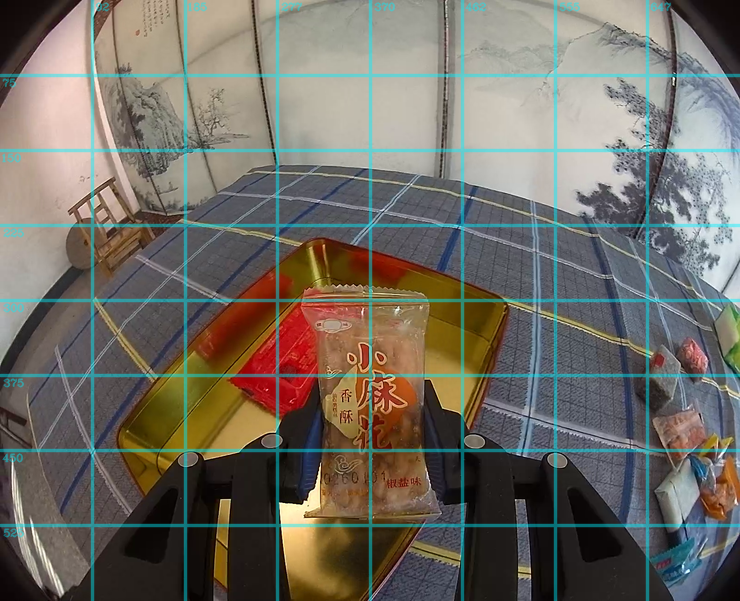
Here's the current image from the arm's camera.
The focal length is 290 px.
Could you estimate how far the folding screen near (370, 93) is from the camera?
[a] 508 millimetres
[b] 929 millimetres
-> [a] 508 millimetres
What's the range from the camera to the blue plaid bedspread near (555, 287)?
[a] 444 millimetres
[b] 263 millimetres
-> [b] 263 millimetres
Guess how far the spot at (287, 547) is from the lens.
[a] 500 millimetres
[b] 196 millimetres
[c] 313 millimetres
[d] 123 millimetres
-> [d] 123 millimetres
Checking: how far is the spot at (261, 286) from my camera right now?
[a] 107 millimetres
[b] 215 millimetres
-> [b] 215 millimetres
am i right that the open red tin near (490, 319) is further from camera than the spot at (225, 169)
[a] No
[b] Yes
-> [a] No
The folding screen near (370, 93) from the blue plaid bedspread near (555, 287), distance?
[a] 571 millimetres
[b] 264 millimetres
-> [a] 571 millimetres
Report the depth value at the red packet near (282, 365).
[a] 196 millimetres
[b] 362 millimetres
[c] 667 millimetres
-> [a] 196 millimetres
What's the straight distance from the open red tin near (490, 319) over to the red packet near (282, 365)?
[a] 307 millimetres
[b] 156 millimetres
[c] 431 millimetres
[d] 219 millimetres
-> [b] 156 millimetres
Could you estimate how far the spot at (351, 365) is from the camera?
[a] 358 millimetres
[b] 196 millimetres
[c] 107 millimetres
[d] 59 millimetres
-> [c] 107 millimetres
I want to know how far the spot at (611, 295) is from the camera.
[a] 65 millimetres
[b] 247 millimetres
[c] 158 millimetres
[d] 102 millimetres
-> [b] 247 millimetres
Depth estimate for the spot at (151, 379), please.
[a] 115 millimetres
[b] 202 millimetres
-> [b] 202 millimetres
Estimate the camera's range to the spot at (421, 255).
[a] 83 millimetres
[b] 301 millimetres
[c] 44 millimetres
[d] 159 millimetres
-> [b] 301 millimetres
